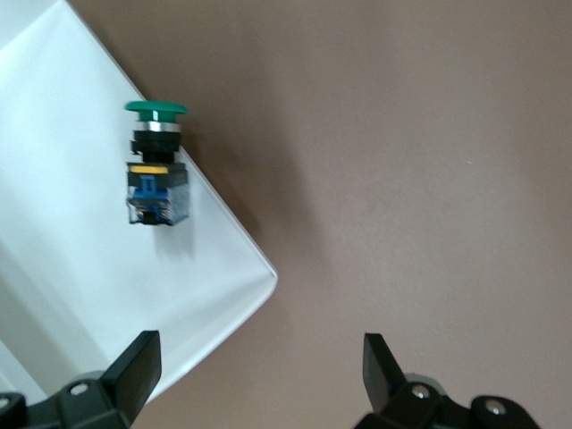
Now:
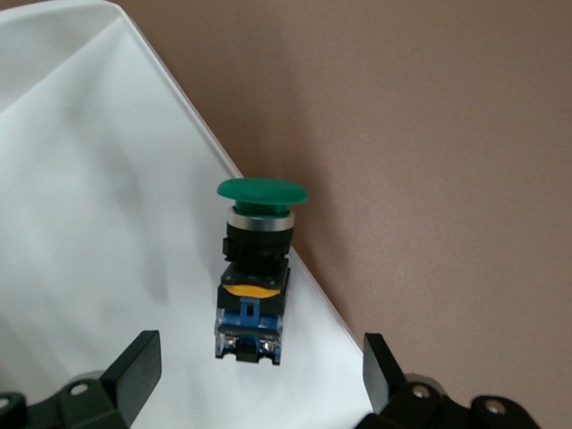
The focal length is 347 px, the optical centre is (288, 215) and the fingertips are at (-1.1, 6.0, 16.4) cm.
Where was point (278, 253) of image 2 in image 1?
[167, 147]
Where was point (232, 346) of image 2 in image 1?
[141, 215]
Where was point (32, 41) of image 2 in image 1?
out of view
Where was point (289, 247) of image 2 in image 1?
[178, 146]
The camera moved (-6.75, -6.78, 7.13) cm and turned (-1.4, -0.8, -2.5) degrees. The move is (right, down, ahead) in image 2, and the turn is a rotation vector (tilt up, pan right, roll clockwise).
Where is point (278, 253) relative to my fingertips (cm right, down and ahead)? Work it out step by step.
Same point in image 1: (167, 147)
Lens distortion: small
Without the rotation = (167, 147) rotated by (1.4, 0.8, 2.5) degrees = (175, 133)
Shift in y = 133 − 253 = -120 px
Pixels from centre = 133 − 215 = -82 px
Depth = (focal length × move down − pixels from centre × move ahead) / shift = (347 × (-6.78) − (-82) × 7.13) / (-120) = (-2352.66 − (-584.66)) / (-120) = -1768 / (-120) = 14.7 cm
Right of the camera = (x − centre x) × depth / focal length = (278 − 288) × 14.7 / 347 = -0.4 cm
Down from the camera = (y − centre y) × depth / focal length = (253 − 215) × 14.7 / 347 = 1.6 cm
Offset = (right, down, depth) − fingertips = (-0.4, 1.6, 14.7) − (-1.1, 6.0, 16.4) = (0.7, -4.4, -1.7) cm
Between the fingers? no
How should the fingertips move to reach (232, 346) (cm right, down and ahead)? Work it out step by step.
Same point in image 1: (141, 215)
Lens distortion: small
Without the rotation = (141, 215) rotated by (1.4, 0.8, 2.5) degrees = (147, 200)
Shift in y = 200 − 346 = -146 px
Pixels from centre = 200 − 215 = -15 px
Depth = (focal length × move down − pixels from centre × move ahead) / shift = (347 × (-6.78) − (-15) × 7.13) / (-146) = (-2352.66 − (-106.95)) / (-146) = -2245.71 / (-146) = 15.4 cm
Right of the camera = (x − centre x) × depth / focal length = (232 − 288) × 15.4 / 347 = -2.5 cm
Down from the camera = (y − centre y) × depth / focal length = (346 − 215) × 15.4 / 347 = 5.8 cm
Offset = (right, down, depth) − fingertips = (-2.5, 5.8, 15.4) − (-1.1, 6.0, 16.4) = (-1.4, -0.2, -1.0) cm
Between the fingers? yes
